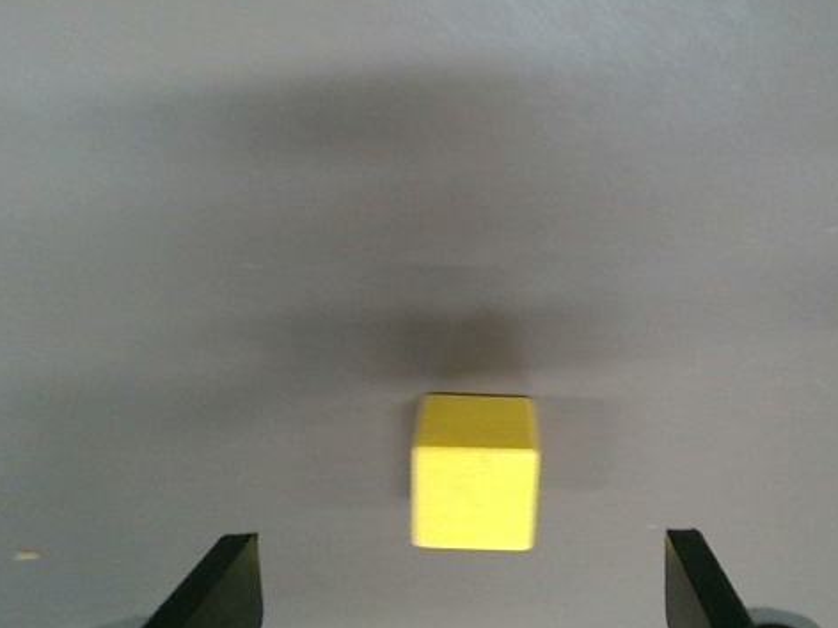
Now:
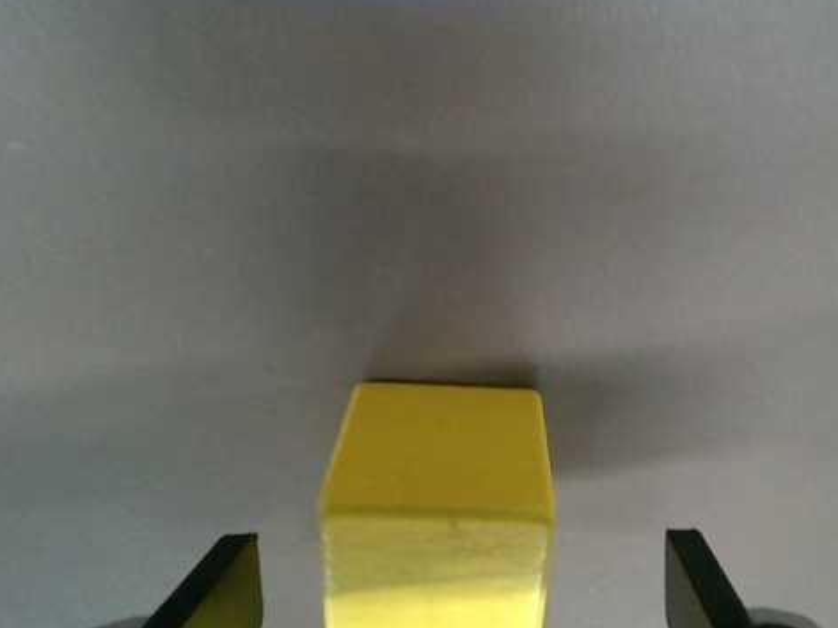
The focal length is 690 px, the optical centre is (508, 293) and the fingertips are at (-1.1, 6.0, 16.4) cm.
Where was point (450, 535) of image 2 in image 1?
[481, 465]
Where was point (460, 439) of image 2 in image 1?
[485, 419]
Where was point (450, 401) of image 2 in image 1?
[478, 402]
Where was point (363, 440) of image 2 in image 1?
[431, 418]
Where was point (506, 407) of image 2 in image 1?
[512, 405]
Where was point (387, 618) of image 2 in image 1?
[446, 515]
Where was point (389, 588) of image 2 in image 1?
[447, 496]
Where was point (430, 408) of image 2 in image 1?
[467, 405]
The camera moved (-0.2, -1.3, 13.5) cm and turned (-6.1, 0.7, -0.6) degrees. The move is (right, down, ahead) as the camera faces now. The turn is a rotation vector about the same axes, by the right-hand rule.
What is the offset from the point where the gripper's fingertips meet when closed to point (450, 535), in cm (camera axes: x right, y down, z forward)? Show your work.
Match in image 1: (481, 465)
Lens distortion: small
Without the rotation = (481, 465) rotated by (6.1, -0.7, 0.6) degrees = (472, 388)
Shift in y = 388 - 535 = -147 px
Pixels from centre = 388 - 293 = 95 px
Depth = (focal length * move down - pixels from centre * move ahead) / shift = (690 * (-1.3) - 95 * 13.5) / (-147) = (-897 - 1282.5) / (-147) = -2179.5 / (-147) = 14.8 cm
Right of the camera = (x - centre x) * depth / focal length = (450 - 508) * 14.8 / 690 = -1.2 cm
Down from the camera = (y - centre y) * depth / focal length = (535 - 293) * 14.8 / 690 = 5.2 cm
From the fingertips = (right, down, depth) - fingertips = (-1.2, 5.2, 14.8) - (-1.1, 6.0, 16.4) = (-0.1, -0.8, -1.6) cm
Would closing now pinch that exact spot? yes
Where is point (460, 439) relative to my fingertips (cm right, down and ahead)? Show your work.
Match in image 1: (485, 419)
Lens distortion: small
Without the rotation = (485, 419) rotated by (6.1, -0.7, 0.6) degrees = (476, 344)
Shift in y = 344 - 439 = -95 px
Pixels from centre = 344 - 293 = 51 px
Depth = (focal length * move down - pixels from centre * move ahead) / shift = (690 * (-1.3) - 51 * 13.5) / (-95) = (-897 - 688.5) / (-95) = -1585.5 / (-95) = 16.7 cm
Right of the camera = (x - centre x) * depth / focal length = (460 - 508) * 16.7 / 690 = -1.2 cm
Down from the camera = (y - centre y) * depth / focal length = (439 - 293) * 16.7 / 690 = 3.5 cm
From the fingertips = (right, down, depth) - fingertips = (-1.2, 3.5, 16.7) - (-1.1, 6.0, 16.4) = (-0.1, -2.5, 0.3) cm
Would closing now pinch that exact spot? no
